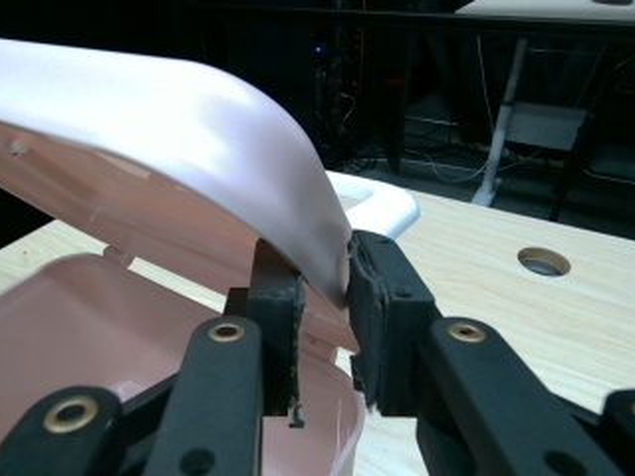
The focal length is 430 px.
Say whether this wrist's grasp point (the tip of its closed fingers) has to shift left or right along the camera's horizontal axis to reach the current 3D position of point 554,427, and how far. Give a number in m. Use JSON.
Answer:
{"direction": "right", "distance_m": 0.027}

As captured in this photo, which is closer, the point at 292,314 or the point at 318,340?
the point at 292,314

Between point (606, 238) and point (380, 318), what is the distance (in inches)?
20.70

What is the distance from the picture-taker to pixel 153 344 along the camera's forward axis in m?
0.29

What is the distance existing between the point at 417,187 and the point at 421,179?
0.240 feet

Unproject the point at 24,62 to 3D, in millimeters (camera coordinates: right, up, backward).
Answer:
(-58, 35, -81)

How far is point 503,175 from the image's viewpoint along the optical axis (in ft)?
6.35

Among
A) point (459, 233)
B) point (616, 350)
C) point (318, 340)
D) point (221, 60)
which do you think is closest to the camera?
point (318, 340)

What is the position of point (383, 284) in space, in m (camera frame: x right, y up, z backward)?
(0.012, -0.009, -0.080)

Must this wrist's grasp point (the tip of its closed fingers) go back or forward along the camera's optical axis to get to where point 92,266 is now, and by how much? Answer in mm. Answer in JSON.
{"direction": "forward", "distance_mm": 154}

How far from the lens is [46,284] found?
0.26 meters

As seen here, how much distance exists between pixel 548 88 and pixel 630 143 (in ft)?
2.06

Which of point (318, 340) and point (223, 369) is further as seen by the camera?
point (318, 340)

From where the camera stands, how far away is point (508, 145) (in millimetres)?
1842

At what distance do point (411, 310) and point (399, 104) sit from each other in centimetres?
172.6

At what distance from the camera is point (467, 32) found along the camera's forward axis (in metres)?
1.08

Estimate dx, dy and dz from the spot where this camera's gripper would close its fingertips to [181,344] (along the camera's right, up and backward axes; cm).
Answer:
(-8.5, -6.0, -15.0)

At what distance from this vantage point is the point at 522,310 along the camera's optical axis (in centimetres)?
41.0

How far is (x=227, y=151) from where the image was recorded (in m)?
0.07

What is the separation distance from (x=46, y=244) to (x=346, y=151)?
1707 mm

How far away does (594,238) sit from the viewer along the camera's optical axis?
0.50m

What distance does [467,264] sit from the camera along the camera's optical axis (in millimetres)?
463

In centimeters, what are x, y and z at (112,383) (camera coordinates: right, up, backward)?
(-16.1, -11.5, -32.6)

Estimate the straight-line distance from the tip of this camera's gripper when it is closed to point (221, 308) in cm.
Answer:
30.8

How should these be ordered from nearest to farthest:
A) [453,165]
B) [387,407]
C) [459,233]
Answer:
[387,407]
[459,233]
[453,165]

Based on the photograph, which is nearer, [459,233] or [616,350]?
[616,350]

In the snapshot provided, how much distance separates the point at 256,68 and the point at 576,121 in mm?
1109
